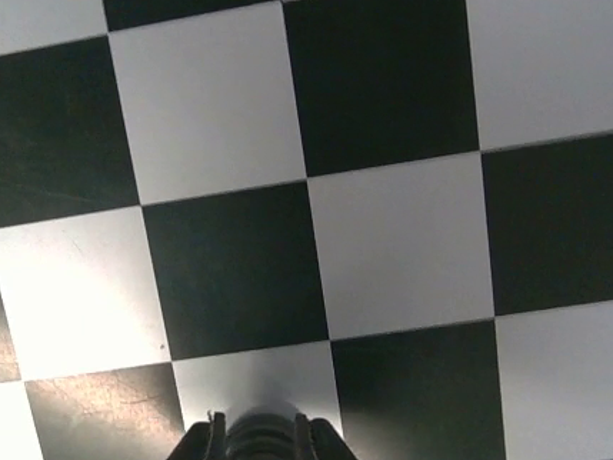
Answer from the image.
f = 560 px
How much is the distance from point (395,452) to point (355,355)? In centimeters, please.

2.2 centimeters

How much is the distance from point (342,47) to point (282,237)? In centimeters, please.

3.5 centimeters

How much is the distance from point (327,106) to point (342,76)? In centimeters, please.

0.6 centimeters

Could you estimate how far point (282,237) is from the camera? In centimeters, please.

10.5 centimeters

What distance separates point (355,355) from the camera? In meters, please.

0.109 meters

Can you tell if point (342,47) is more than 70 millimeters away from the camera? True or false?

true

